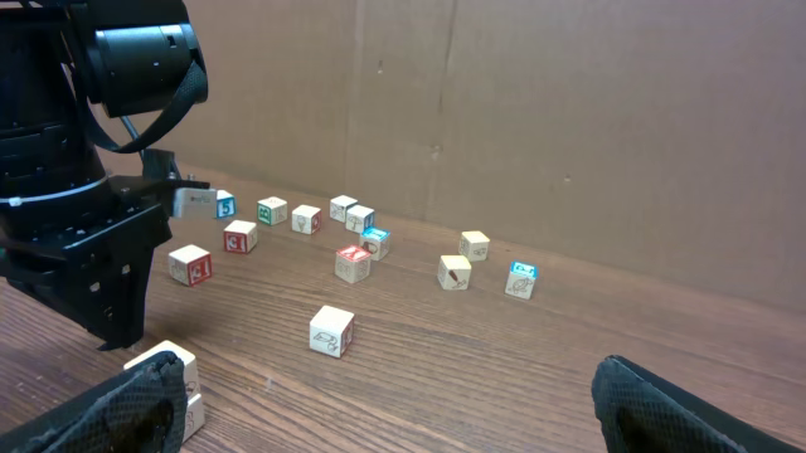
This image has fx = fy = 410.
What's the distance from my viewpoint to the pale wooden cube @ [331, 322]? A rough figure will do.
The camera is 0.36 m from the pale wooden cube @ [331, 322].
Edge to edge, how wide is the pale wooden cube @ [331, 322]? A rough figure will do.
Best guess: 0.04 m.
